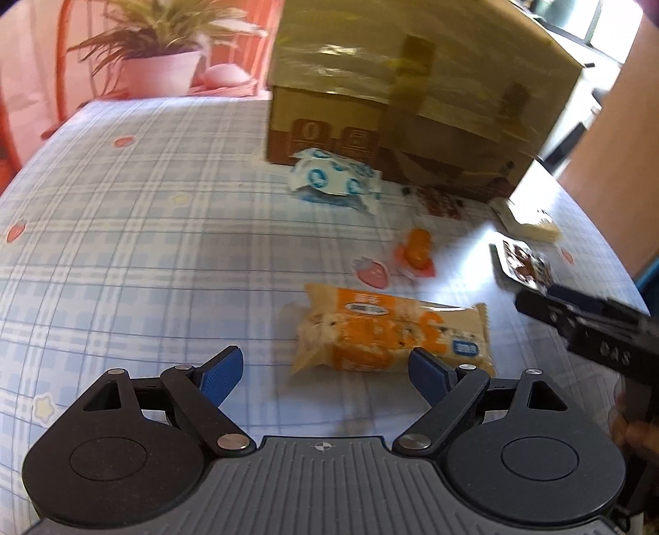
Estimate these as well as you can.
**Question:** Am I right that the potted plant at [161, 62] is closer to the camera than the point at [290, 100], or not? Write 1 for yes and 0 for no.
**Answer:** 0

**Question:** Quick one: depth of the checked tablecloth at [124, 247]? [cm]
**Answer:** 18.6 centimetres.

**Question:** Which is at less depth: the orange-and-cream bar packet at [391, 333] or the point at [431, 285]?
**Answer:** The orange-and-cream bar packet at [391, 333].

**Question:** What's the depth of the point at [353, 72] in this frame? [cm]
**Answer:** 20.3 centimetres.

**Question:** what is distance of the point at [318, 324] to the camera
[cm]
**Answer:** 15.3 centimetres.

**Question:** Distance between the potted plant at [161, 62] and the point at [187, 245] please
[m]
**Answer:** 0.410 metres.

